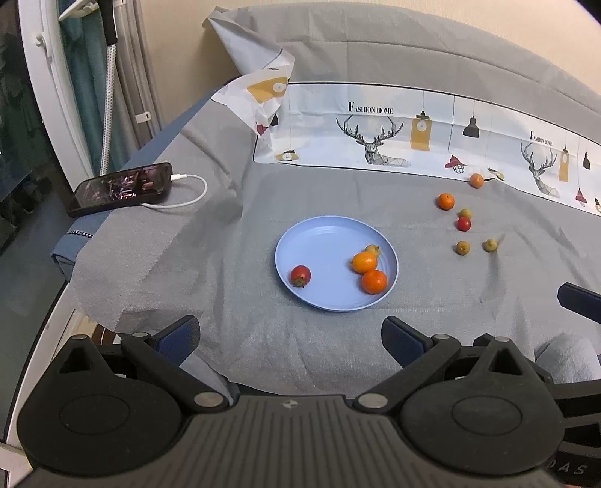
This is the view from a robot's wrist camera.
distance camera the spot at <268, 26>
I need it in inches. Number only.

22.8

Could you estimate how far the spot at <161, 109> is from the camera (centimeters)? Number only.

94.9

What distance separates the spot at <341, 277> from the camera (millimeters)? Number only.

438

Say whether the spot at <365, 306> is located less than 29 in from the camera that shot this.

Yes

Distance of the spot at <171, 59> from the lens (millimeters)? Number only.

796

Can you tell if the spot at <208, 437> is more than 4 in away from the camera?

No

